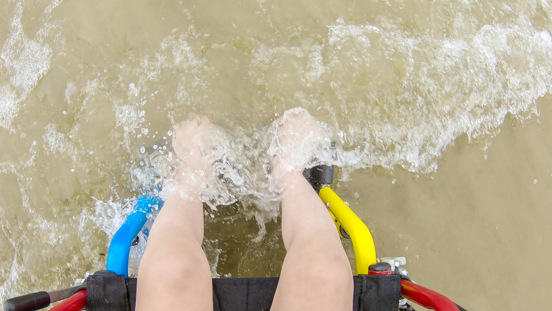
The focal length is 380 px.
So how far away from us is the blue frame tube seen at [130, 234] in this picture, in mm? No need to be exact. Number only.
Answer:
735
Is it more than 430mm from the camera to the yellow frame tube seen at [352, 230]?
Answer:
yes
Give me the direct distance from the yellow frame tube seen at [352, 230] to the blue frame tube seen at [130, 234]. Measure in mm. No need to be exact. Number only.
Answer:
428
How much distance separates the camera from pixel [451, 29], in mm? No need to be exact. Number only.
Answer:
988
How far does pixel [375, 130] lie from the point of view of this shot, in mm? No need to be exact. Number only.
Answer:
943
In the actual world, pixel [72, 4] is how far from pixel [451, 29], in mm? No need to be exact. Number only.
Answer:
949
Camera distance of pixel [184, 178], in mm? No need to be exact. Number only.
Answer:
834
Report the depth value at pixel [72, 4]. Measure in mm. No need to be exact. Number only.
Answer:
940
